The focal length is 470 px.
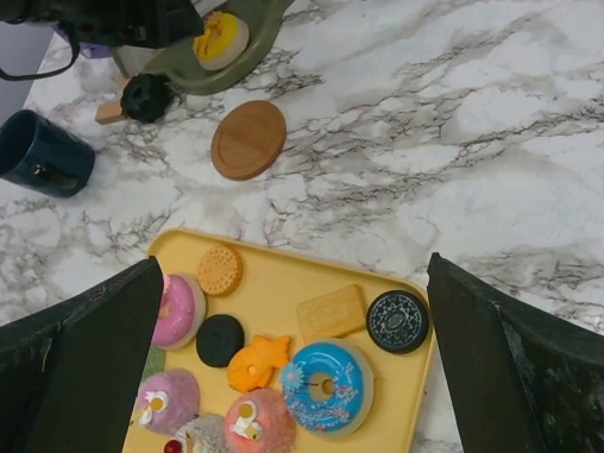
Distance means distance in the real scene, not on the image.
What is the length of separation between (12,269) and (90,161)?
0.584 ft

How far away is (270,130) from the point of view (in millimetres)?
471

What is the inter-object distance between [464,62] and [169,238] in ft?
1.095

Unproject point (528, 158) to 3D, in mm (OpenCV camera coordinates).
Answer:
(172, -51, 347)

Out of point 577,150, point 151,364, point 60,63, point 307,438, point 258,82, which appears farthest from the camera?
point 60,63

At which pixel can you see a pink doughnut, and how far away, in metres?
[176,310], 0.421 metres

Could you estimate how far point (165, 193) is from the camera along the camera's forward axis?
1.717 feet

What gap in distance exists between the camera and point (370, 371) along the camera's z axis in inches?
13.36

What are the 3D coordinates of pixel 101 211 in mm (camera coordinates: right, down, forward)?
(-242, -19, 567)

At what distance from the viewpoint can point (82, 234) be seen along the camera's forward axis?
0.570 m

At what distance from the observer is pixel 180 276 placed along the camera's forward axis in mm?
439

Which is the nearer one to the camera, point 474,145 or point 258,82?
point 474,145

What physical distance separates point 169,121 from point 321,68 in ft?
0.667

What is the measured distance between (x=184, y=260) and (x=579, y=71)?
38.7 cm

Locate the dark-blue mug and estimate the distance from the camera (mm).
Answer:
(41, 153), 538 mm

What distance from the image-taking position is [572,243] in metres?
0.316

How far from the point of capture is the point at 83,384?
101 mm

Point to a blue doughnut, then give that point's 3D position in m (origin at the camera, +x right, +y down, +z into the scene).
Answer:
[327,384], at (0.019, 0.115, 0.344)

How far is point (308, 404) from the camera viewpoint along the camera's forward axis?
1.101 feet

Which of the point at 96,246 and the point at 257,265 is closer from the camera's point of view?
the point at 257,265
